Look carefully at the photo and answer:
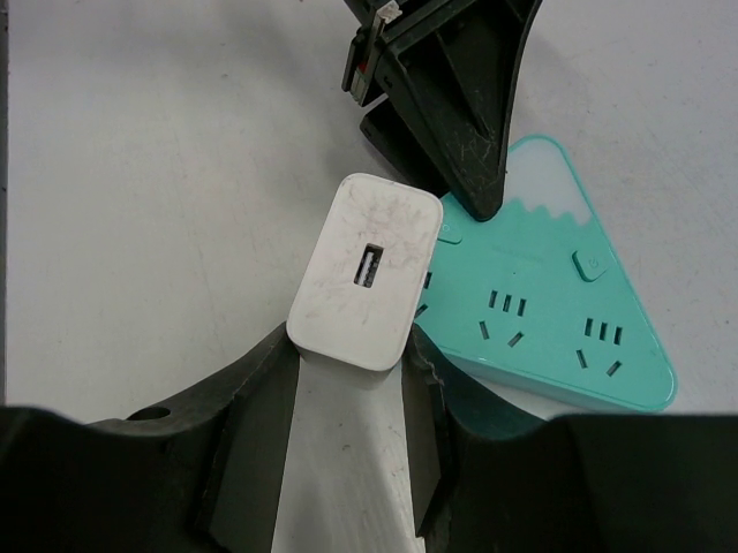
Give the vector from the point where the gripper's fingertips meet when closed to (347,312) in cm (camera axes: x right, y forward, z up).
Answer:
(0.1, -3.1, 0.9)

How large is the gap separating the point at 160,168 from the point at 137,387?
0.130m

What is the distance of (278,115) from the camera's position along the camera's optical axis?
0.288 metres

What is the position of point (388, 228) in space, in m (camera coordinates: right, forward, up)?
(0.005, 0.126, 0.015)

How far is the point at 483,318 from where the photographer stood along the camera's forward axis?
0.192 metres

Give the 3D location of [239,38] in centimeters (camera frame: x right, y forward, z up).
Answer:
(-9.4, 32.4, 17.7)

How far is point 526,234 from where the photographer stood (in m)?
0.213

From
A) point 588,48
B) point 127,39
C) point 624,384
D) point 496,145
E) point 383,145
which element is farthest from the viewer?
point 588,48

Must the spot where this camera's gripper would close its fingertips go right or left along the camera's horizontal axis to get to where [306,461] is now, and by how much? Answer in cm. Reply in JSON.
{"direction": "left", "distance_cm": 2.1}

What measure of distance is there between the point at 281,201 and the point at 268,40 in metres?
0.148

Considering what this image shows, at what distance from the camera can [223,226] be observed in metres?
0.245

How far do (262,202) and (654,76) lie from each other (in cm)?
30.2

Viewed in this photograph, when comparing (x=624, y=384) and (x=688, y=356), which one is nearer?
(x=624, y=384)

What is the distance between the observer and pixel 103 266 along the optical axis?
22.9 centimetres

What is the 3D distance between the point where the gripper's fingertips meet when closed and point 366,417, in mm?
68

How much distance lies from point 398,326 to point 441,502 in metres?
0.054

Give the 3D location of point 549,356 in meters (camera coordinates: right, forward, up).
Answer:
(0.074, 0.186, -0.030)

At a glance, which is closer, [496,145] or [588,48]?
[496,145]

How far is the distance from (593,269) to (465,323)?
0.067 meters

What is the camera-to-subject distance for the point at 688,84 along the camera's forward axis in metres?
0.328

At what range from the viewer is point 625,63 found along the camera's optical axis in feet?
1.101

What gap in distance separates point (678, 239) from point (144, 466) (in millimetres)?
297

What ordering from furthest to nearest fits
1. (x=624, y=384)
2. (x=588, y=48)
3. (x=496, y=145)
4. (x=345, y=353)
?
(x=588, y=48), (x=496, y=145), (x=624, y=384), (x=345, y=353)

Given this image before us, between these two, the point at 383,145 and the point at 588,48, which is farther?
the point at 588,48

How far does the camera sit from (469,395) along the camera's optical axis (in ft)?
0.288

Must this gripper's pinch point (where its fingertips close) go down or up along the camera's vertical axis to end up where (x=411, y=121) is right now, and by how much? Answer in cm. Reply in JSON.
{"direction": "up", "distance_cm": 8.8}

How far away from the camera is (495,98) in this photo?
7.97 inches
